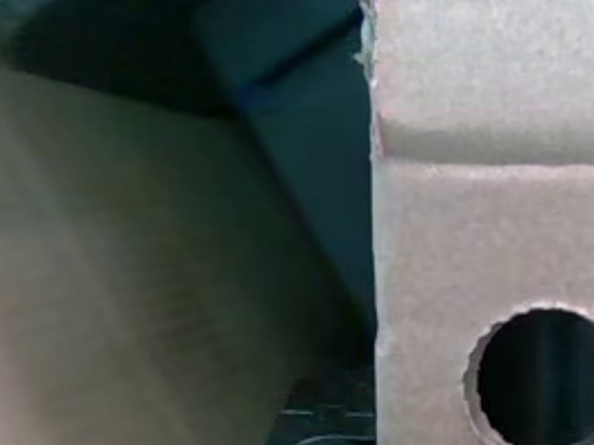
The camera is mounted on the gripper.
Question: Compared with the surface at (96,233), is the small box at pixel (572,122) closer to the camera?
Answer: yes

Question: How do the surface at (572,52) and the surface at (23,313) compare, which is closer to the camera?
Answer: the surface at (572,52)

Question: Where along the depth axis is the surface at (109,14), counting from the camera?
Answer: about 17 in

